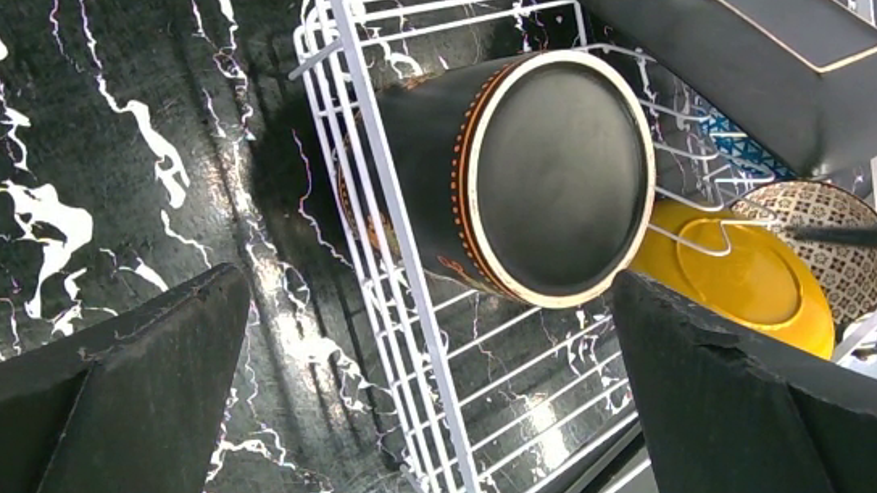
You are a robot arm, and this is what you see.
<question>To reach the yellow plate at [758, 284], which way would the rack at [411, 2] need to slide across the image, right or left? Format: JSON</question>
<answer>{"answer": "right"}</answer>
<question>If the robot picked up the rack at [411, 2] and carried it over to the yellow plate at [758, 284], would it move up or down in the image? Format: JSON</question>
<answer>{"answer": "down"}</answer>
